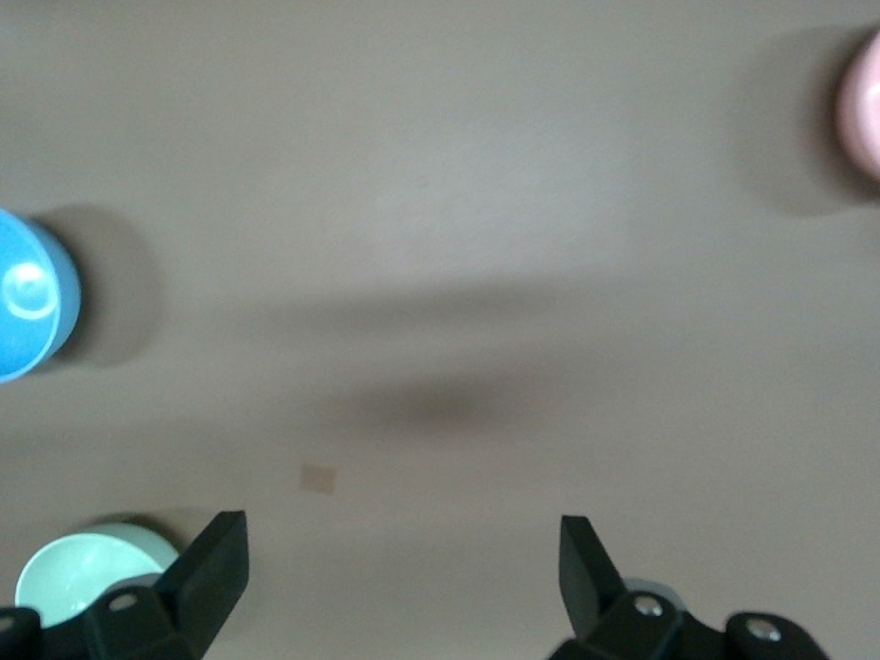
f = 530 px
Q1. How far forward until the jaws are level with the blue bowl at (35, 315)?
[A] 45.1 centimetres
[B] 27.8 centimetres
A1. B

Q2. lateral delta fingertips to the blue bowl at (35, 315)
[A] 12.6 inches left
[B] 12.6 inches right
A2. A

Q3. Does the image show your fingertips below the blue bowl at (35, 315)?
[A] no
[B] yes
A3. B

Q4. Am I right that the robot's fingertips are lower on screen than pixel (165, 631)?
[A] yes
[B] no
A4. B

